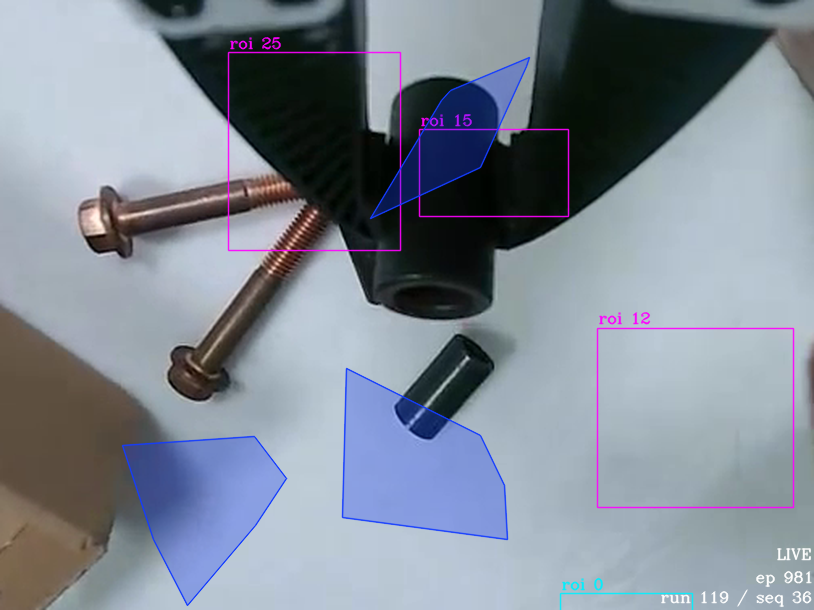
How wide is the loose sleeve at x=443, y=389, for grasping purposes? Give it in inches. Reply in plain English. 0.7 in
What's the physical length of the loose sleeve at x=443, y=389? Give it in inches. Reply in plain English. 1.5 in.
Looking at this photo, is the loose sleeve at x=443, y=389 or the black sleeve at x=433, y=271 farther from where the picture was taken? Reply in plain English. It's the loose sleeve.
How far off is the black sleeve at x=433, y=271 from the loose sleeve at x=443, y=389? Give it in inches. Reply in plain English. It's about 4.9 in.
